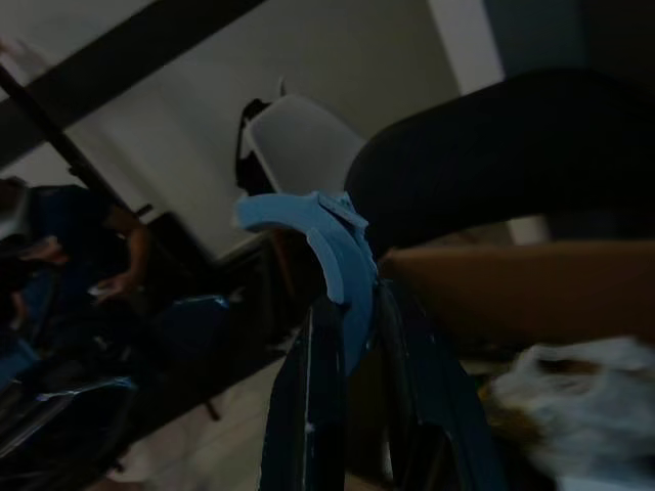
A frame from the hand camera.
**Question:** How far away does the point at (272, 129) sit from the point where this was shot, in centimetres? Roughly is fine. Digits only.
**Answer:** 118

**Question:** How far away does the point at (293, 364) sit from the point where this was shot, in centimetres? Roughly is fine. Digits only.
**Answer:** 8

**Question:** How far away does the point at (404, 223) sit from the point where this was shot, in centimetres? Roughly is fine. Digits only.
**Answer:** 55

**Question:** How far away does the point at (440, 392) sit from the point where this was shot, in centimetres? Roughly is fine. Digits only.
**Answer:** 7

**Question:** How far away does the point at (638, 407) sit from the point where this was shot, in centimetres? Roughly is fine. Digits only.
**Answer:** 29

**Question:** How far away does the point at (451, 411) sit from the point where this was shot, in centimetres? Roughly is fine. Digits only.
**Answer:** 7

